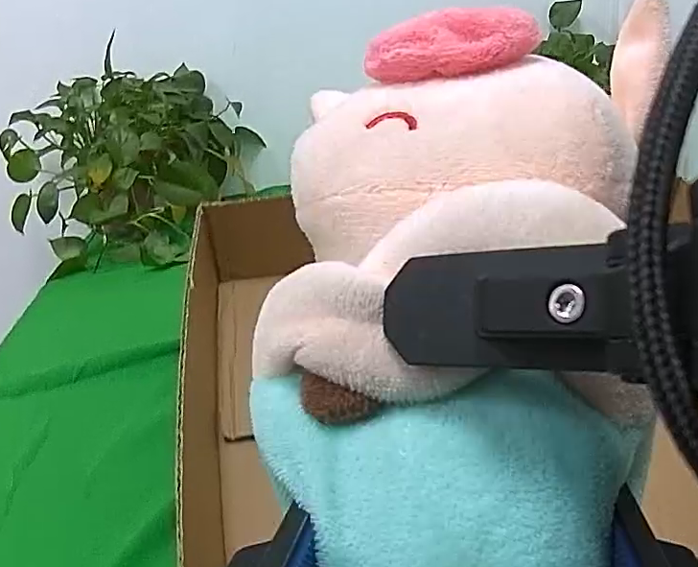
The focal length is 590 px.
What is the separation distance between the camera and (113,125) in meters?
0.809

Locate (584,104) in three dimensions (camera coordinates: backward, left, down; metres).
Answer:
(-0.097, -0.041, -0.033)

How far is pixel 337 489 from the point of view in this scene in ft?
0.310

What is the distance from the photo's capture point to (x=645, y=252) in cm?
5.3

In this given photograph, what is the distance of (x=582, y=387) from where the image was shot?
0.089 meters

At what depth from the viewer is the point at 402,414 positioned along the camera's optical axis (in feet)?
0.302

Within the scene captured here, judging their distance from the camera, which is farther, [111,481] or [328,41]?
[328,41]

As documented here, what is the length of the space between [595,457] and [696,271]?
5.0 centimetres

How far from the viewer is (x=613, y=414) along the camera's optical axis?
0.295ft

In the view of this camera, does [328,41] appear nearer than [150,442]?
No

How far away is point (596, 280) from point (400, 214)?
0.151ft

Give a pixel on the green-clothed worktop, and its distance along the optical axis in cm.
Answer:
[55, 486], 36.3 cm

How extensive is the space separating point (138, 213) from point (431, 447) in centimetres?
75.1

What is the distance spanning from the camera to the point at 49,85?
3.080ft

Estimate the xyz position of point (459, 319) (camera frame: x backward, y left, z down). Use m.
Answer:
(-0.075, -0.014, 0.005)

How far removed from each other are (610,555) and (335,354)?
59mm

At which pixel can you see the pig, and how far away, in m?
[457, 518], 0.084 m

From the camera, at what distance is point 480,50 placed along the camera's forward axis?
104 millimetres

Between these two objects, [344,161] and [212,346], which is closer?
[344,161]
